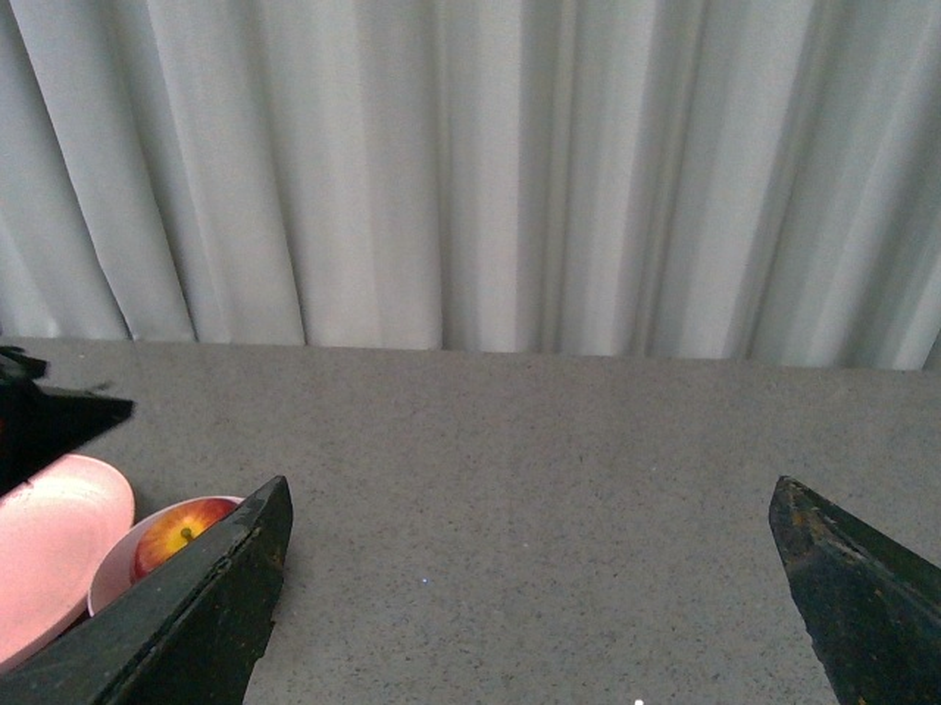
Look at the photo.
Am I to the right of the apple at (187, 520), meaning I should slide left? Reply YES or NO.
YES.
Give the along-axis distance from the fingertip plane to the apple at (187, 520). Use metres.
0.212
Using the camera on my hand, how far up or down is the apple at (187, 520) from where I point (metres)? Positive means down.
0.224
